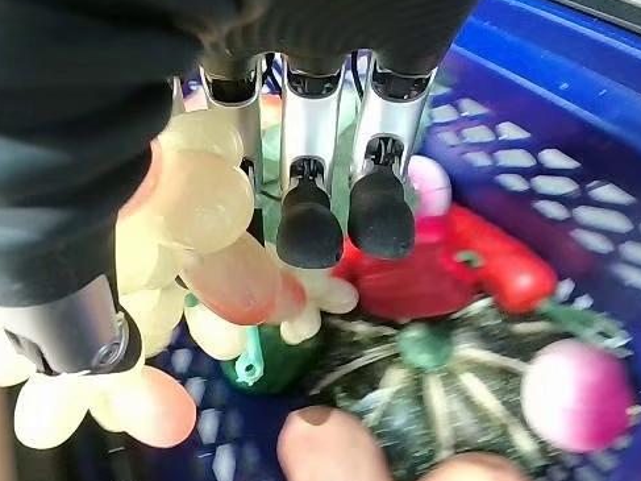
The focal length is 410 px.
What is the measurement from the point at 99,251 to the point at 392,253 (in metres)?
0.082

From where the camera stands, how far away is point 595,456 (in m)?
0.253

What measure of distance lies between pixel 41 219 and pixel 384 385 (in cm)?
29.6

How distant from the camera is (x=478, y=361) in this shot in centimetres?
29.7

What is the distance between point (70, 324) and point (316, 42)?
0.068 meters

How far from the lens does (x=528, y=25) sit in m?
0.212

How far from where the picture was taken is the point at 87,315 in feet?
0.220

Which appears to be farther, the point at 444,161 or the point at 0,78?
the point at 444,161

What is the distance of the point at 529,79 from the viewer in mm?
226

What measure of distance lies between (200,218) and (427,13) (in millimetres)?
63

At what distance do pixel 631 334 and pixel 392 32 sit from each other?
10.00 inches

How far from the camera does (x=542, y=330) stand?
0.933ft

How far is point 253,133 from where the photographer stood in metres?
0.123

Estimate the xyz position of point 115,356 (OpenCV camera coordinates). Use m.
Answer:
(-0.042, 0.024, 0.080)

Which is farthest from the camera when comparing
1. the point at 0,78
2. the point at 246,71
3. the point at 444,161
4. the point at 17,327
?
the point at 444,161

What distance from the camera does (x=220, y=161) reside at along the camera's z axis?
0.350 ft

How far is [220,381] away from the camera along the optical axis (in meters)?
0.299

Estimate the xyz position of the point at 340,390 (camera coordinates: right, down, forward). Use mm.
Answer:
(15, 116, 317)

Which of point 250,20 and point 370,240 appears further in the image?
point 370,240

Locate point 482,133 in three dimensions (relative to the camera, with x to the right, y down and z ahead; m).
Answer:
(0.097, -0.064, 0.277)

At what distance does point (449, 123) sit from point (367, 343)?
16.4 centimetres

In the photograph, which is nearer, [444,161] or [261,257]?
[261,257]

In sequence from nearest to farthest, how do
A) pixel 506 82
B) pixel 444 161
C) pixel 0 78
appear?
pixel 0 78 → pixel 506 82 → pixel 444 161
